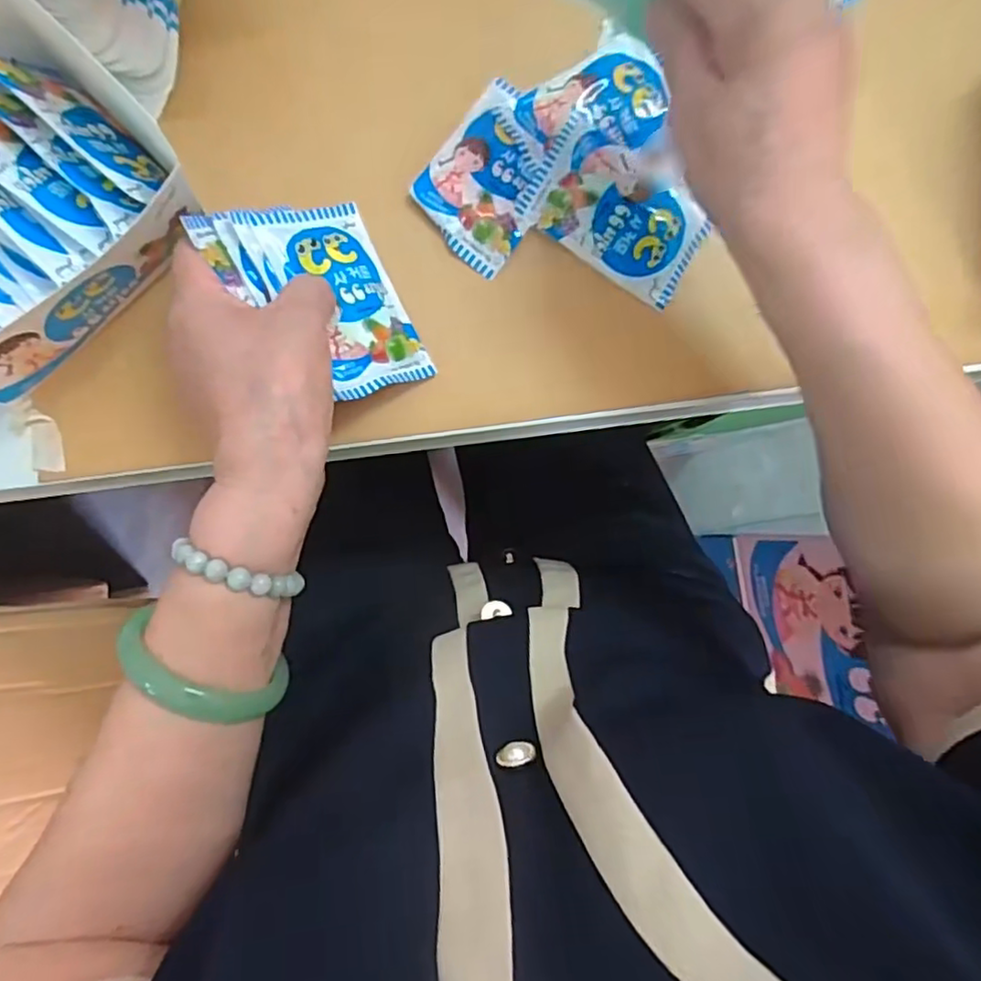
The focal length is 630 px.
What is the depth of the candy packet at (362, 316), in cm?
32.9
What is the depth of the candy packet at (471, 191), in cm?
35.6
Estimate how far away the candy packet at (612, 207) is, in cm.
35.8
